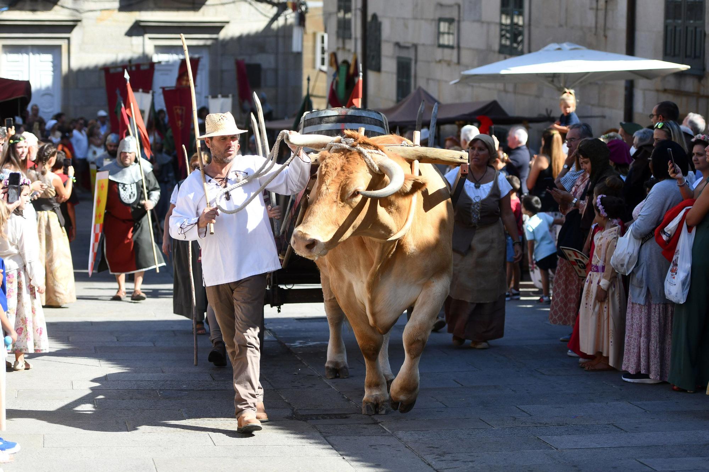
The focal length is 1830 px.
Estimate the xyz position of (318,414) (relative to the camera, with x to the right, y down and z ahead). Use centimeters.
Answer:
(-23, 113, 1158)

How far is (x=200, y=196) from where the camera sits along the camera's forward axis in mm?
11184

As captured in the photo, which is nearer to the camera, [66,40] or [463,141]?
[463,141]

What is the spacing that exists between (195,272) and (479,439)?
5.57 metres

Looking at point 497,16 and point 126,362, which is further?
point 497,16

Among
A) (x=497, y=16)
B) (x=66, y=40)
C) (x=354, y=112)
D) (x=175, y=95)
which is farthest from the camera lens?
(x=66, y=40)

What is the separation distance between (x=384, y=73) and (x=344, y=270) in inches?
1328

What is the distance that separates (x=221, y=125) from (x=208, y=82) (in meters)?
40.4

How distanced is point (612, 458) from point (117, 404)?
3595 mm

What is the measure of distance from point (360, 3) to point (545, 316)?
2925 cm

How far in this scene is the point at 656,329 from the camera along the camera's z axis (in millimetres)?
13055

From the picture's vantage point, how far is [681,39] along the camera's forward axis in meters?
23.0

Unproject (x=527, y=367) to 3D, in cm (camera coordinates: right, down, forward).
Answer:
(135, 102, 1422)

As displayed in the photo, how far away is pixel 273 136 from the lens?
39.2 m

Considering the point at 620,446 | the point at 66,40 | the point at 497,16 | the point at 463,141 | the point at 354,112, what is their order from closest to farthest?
the point at 620,446, the point at 354,112, the point at 463,141, the point at 497,16, the point at 66,40

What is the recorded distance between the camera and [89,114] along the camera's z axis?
49.9 meters

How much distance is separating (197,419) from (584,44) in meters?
17.2

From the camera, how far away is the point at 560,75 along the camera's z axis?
23.6 meters

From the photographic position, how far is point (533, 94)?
99.5 ft

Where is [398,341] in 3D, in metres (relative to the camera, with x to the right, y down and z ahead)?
(0.39, 0.93, 16.20)

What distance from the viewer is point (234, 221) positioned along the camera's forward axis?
11021mm

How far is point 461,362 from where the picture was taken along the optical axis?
1448 cm

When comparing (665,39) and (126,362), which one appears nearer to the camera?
(126,362)
